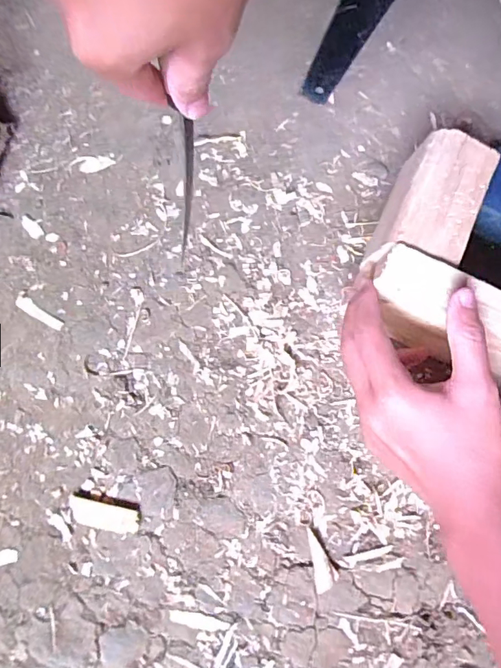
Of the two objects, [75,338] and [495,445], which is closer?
[495,445]

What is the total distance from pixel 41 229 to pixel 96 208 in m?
0.056

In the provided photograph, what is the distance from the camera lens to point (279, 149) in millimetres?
464

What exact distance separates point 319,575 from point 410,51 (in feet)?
1.672

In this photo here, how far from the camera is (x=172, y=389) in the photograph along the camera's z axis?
0.408m

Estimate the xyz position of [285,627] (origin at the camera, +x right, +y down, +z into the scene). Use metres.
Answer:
(0.028, 0.235, 0.374)

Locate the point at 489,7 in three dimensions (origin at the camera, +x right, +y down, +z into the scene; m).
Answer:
(0.253, -0.346, 0.494)

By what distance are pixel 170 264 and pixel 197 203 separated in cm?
6.6

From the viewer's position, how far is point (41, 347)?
41.7 cm

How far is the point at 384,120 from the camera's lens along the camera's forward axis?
1.553 ft

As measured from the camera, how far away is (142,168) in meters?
0.459

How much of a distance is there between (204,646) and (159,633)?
37mm

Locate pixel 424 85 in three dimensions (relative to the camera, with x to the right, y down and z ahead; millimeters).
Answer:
(178, -255, 478)

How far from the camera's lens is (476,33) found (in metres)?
0.488

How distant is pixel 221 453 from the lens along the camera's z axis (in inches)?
15.61

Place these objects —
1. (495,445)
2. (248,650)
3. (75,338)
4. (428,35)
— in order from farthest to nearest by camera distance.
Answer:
(428,35), (75,338), (248,650), (495,445)

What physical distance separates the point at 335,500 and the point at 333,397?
8.7 cm

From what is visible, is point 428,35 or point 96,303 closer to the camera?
point 96,303

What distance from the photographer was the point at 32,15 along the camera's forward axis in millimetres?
509

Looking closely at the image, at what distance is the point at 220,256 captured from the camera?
43.7cm

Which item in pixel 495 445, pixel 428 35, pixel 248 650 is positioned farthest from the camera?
pixel 428 35

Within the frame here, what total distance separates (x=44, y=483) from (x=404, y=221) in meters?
0.354

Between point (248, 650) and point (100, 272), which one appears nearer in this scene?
point (248, 650)
